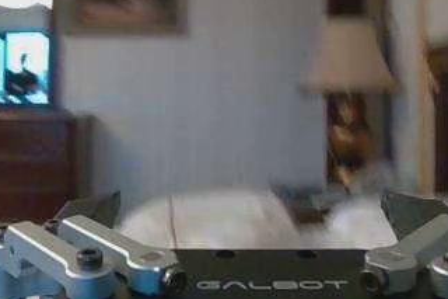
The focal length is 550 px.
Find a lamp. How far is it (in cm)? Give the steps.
Position in the image: (349, 65)
Edges: (328, 19), (371, 153)
Apparent size = √((371 - 328)² + (153 - 19)²) = 141 px
Actual size ≈ 60.7 cm
Distance = focal length · actual size / apparent size = 550 · 60.7 / 141 = 236.8 cm
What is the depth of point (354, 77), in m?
2.26
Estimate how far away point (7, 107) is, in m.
3.54
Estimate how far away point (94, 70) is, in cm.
361.5
